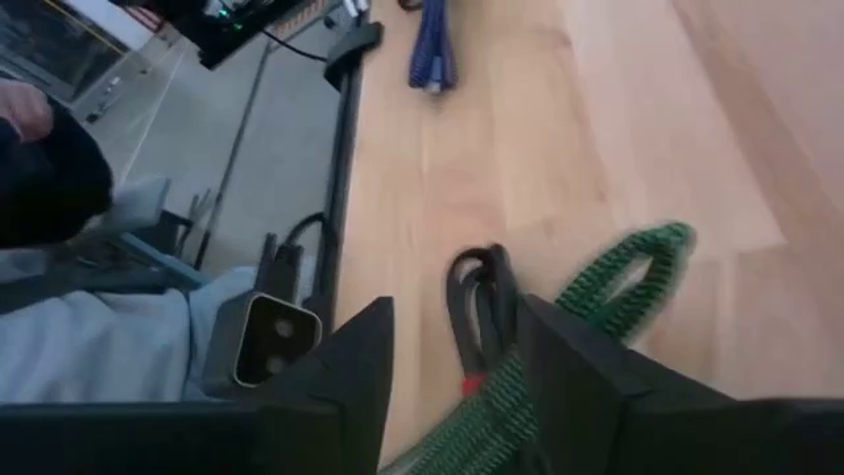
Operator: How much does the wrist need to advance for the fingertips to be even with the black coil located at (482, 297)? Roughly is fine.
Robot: Around 5cm forward.
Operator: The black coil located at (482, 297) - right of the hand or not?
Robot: Yes.
